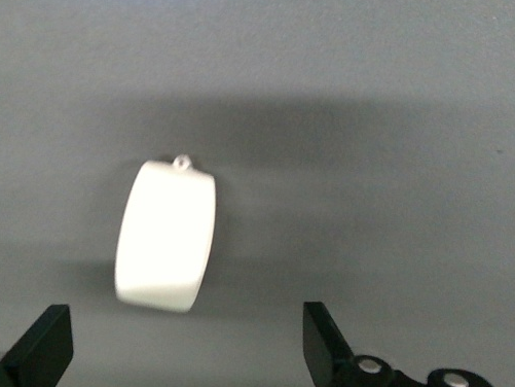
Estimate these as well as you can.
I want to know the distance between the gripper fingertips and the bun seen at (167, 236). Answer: 42 millimeters
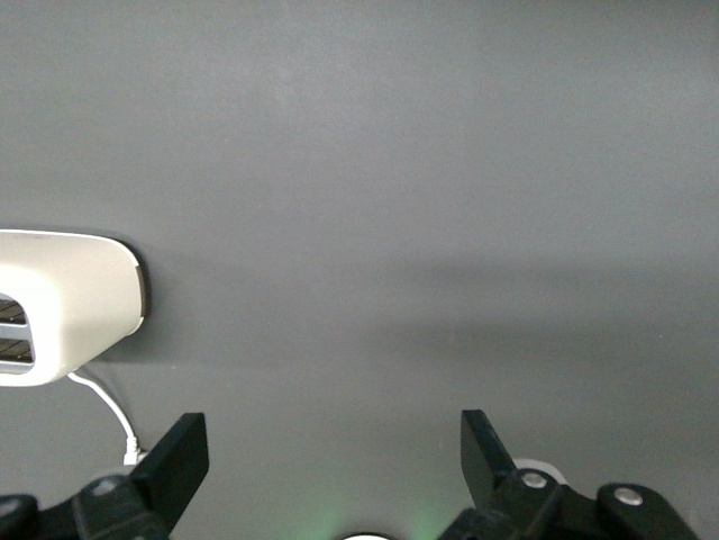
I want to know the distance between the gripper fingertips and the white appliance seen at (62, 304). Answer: 391 millimeters
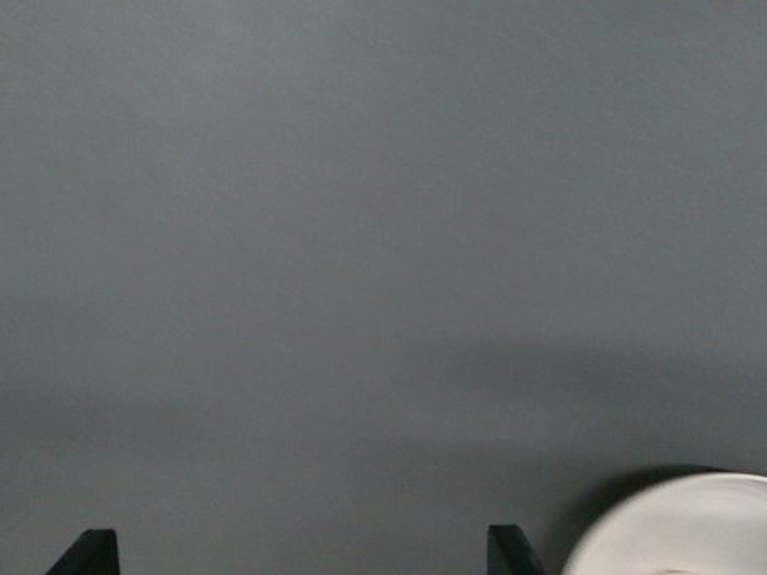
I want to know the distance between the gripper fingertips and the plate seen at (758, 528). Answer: 385 millimeters
